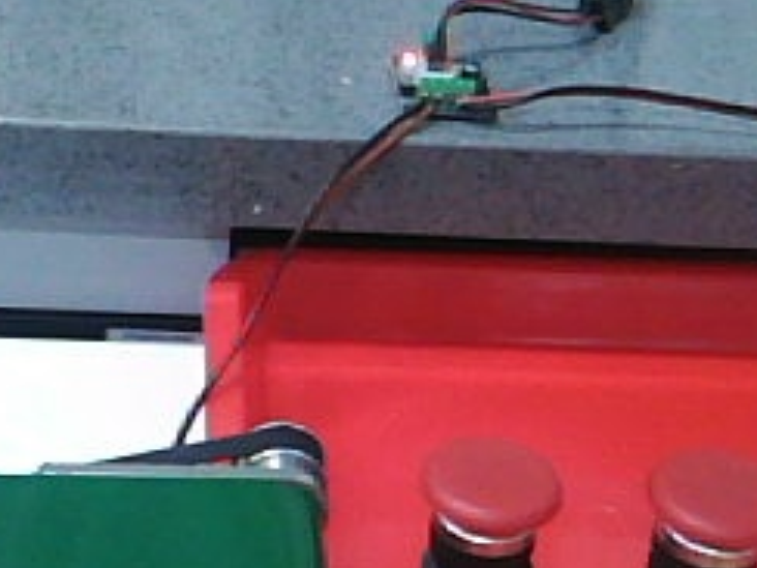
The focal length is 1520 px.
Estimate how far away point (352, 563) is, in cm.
49.7
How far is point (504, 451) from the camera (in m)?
0.423
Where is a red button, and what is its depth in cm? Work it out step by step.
Location: (491, 488)
Edges: (423, 488), (559, 488)
Span in pixels = 559 - 423 = 136 px
Actual span ≈ 3.7 cm
Depth = focal length × actual span / span in pixels = 1520 × 3.7 / 136 = 41.4 cm
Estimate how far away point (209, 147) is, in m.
0.547
